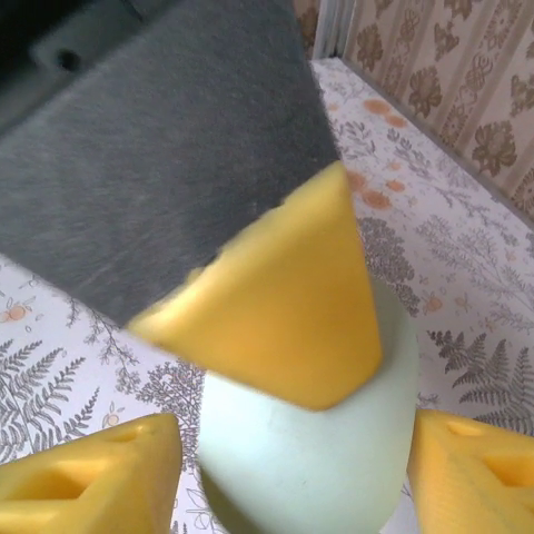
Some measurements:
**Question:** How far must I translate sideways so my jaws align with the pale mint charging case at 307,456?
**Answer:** right 2mm

